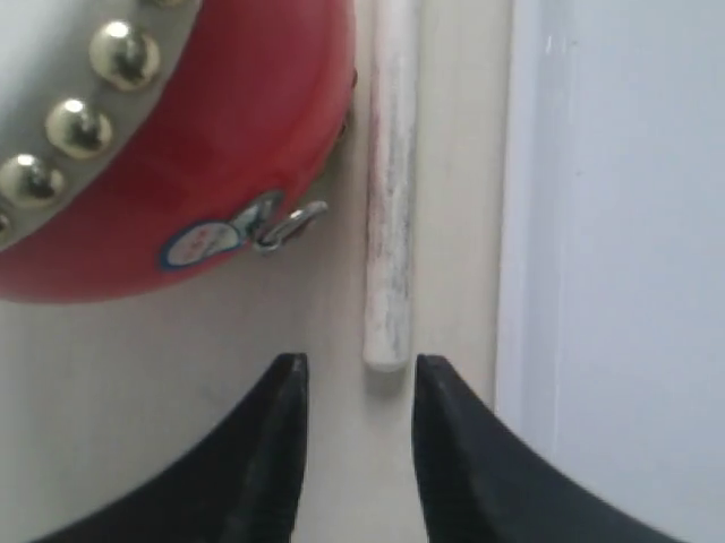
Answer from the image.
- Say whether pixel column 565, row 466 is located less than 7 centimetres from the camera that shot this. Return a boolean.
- False
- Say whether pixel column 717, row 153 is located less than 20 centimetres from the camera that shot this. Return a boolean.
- True
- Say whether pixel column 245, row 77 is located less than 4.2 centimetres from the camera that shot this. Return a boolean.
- False
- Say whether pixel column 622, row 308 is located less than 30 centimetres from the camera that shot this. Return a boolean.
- True
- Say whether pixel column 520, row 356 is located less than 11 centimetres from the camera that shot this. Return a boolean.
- False
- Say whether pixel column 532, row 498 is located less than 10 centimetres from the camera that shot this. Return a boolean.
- True
